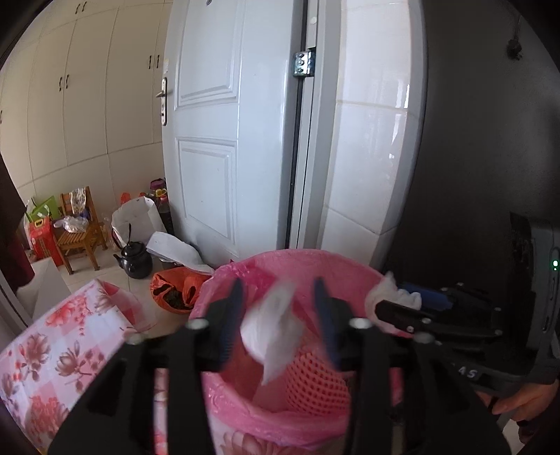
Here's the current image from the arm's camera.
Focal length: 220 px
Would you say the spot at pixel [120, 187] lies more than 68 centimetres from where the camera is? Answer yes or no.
yes
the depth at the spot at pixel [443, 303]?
Looks like 14.3 centimetres.
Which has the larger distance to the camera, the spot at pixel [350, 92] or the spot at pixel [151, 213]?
It would be the spot at pixel [151, 213].
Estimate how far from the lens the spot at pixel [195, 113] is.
That's 80.3 centimetres.
